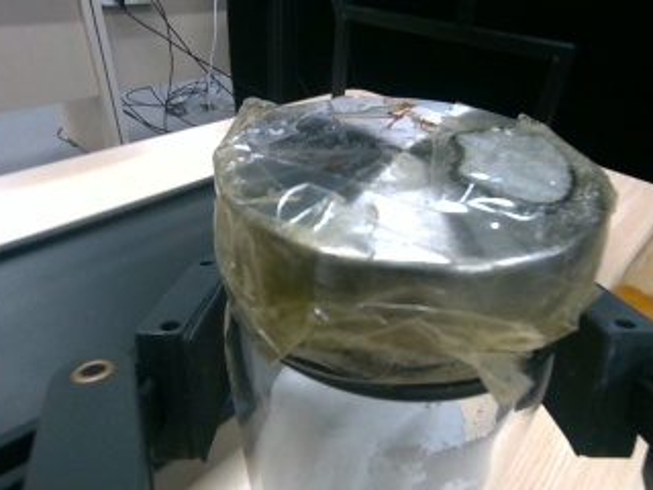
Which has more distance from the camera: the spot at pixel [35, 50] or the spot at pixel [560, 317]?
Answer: Farther: the spot at pixel [35, 50]
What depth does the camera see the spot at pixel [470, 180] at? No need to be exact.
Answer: Close to 3 inches.
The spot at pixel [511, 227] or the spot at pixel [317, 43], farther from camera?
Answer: My answer is the spot at pixel [317, 43].
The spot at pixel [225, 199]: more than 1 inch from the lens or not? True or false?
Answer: True.
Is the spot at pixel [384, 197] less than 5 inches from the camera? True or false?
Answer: True.
